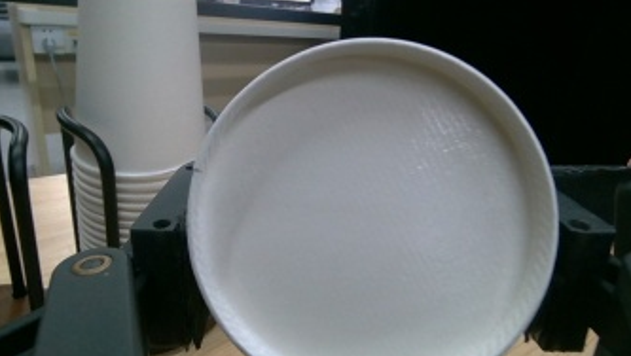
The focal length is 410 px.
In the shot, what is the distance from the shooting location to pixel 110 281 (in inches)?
2.50

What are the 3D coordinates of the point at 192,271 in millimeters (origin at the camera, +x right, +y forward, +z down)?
(-23, 76, 17)

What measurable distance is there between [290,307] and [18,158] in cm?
16.2

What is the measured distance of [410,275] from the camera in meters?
0.074

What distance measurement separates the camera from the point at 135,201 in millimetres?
208

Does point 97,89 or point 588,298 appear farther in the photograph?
point 97,89

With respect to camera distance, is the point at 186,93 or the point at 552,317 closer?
the point at 552,317

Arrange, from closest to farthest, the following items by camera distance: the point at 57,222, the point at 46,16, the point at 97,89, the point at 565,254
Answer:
the point at 565,254 → the point at 97,89 → the point at 57,222 → the point at 46,16

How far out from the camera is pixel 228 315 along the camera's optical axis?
73 millimetres

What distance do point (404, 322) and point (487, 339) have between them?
0.56 inches

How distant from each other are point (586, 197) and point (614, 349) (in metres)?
0.118

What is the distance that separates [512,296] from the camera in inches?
2.81

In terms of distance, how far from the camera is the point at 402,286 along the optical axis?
0.074m

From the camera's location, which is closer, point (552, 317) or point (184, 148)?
point (552, 317)

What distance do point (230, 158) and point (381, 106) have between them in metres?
0.029

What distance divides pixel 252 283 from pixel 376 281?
2.2cm

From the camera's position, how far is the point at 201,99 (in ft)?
0.749

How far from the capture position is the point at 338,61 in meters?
0.075

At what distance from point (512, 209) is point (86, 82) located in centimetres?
19.7

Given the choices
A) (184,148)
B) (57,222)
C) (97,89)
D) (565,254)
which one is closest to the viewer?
(565,254)

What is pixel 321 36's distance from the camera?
1.848m

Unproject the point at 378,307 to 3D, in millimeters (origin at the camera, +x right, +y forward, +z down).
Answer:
(11, 73, 23)

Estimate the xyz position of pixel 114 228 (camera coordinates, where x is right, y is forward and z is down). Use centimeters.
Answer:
(-10.1, 20.4, 2.5)
